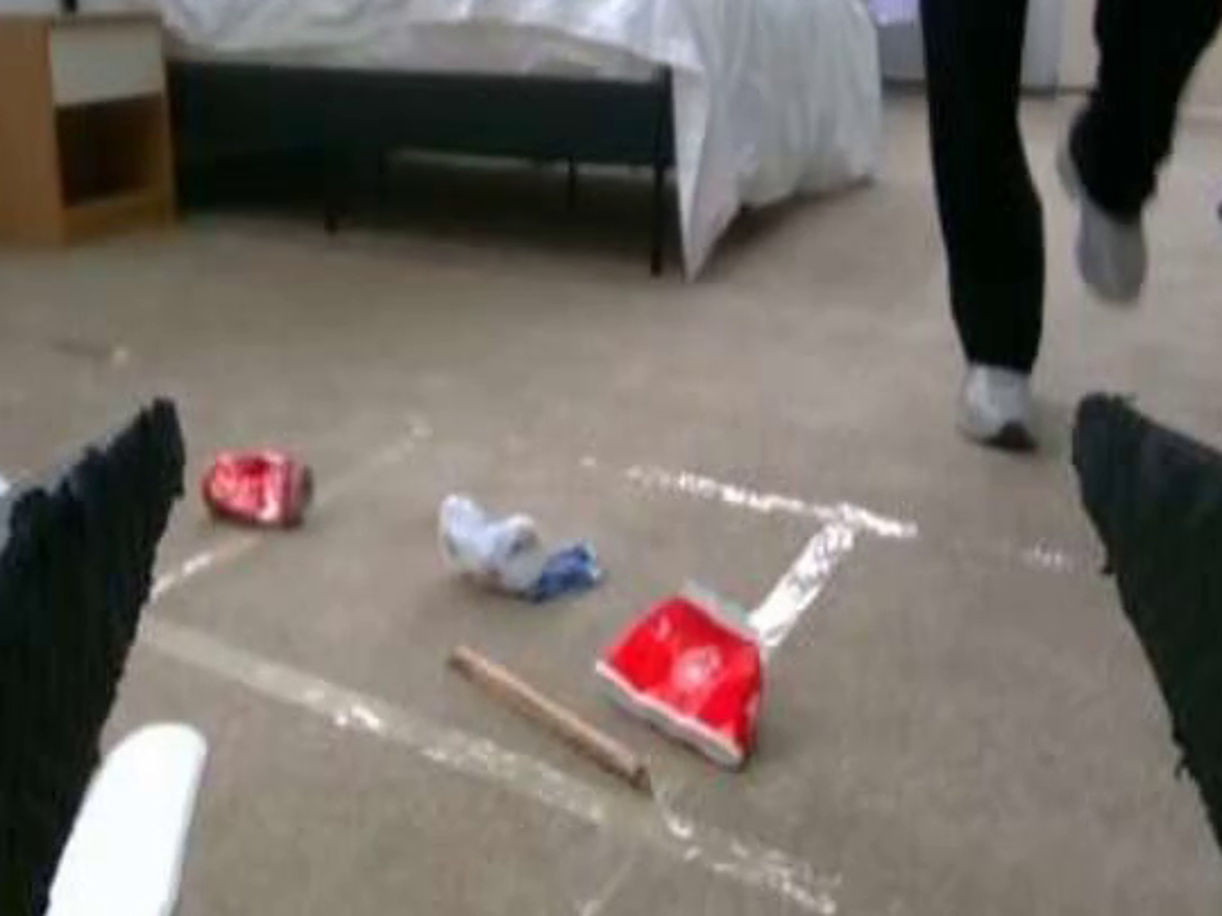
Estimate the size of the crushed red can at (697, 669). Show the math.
Real size ≈ 14.6 cm
Edges: (629, 628), (760, 707)
Size in the image = sqrt((760 - 629)^2 + (707 - 628)^2) = 153 px
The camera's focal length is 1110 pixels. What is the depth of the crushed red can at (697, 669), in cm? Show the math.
Depth = focal length * real size / size in the image = 1110 * 14.6 / 153 = 105.9 cm
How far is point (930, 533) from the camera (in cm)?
135.9
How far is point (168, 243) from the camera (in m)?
2.902
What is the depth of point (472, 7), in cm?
265.2
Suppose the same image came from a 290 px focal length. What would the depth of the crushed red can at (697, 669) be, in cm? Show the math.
Depth = focal length * real size / size in the image = 290 * 14.6 / 153 = 27.7 cm
